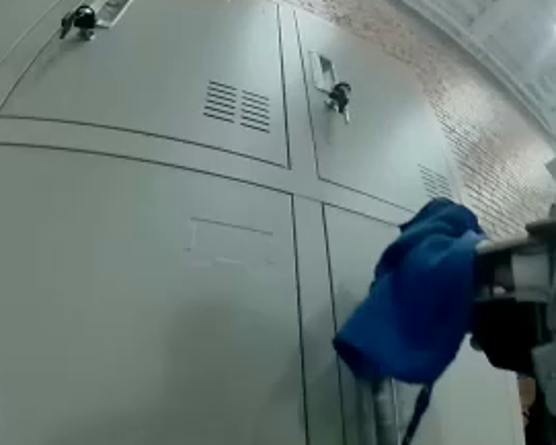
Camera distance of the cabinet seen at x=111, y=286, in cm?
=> about 18.3 cm
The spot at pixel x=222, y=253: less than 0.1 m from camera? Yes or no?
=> no
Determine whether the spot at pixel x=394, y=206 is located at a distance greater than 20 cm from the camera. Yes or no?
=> yes
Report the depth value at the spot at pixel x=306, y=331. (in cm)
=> about 21.8 cm
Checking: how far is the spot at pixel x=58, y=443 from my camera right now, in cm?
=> about 11.9 cm
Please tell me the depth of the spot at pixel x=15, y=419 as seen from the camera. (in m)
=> about 0.118 m
